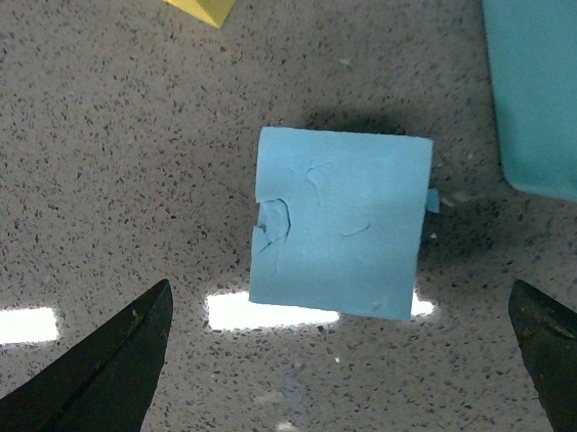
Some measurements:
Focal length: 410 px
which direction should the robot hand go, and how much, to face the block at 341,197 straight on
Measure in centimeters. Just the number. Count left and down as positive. [-0.6, -0.4]
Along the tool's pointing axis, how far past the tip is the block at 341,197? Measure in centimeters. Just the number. 4.0
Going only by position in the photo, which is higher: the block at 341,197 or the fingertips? the block at 341,197
